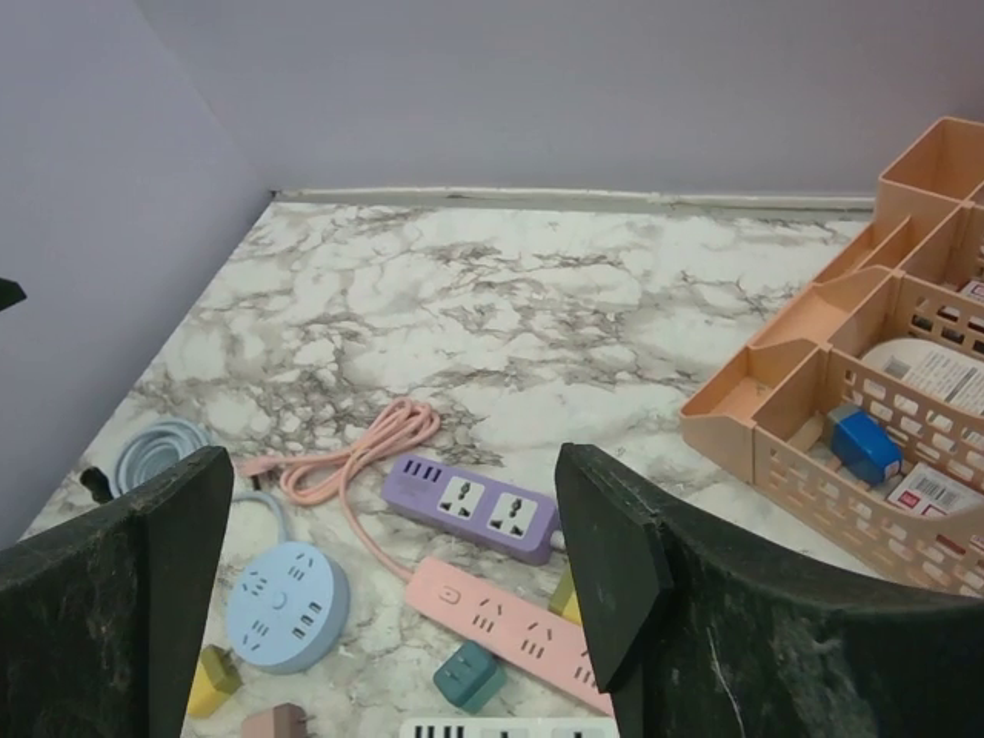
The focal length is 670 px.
**Sideways direction to move the gripper away from the long pink plastic power strip at pixel (528, 637)?
(1) right
(2) left**
(2) left

**Is the small teal square plug at pixel (468, 677) outside the sphere of radius 800 mm centered on the gripper fingertips?
(1) Yes
(2) No**
(2) No

